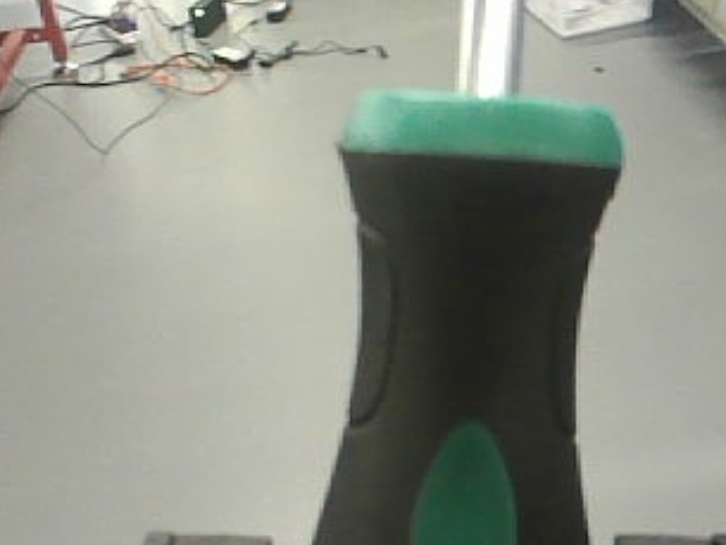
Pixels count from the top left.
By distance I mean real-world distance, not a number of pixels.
Q: Judging from the image, how far is pixel (229, 477) from pixel (634, 15)?
A: Roughly 203cm
Q: Pixel (384, 229) — depth?
A: Roughly 10cm
Q: what is distance of pixel (336, 246) to the camera
A: Roughly 243cm
Q: What is the distance between the camera and pixel (229, 477)?
A: Roughly 185cm
Q: So how far away from us is pixel (46, 272) in this picture?
A: Roughly 248cm
Q: which is nearer, pixel (634, 15) or pixel (612, 134)
A: Pixel (612, 134)
Q: Say the depth of pixel (596, 322).
A: Roughly 207cm
